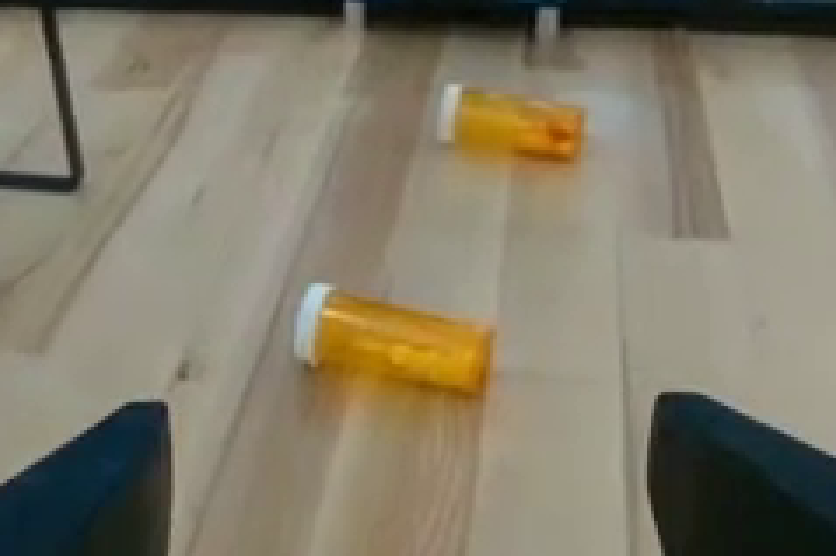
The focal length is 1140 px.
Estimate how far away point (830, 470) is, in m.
0.087
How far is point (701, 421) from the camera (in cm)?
9.8
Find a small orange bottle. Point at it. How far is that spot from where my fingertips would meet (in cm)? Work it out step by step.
Where the fingertips would meet: at (410, 450), depth ≈ 11.0 cm
Small orange bottle: at (358, 333), depth ≈ 37.5 cm
Forward = object depth − fingertip depth = 37.5 − 11.0 = 26.5 cm
Right of the fingertips ≈ 0.7 cm
Down from the fingertips ≈ 0.8 cm
Total distance = √(forward² + right² + down²) = √(26.5² + 0.7² + 0.8²) = 26.5 cm
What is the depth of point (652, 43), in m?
0.610
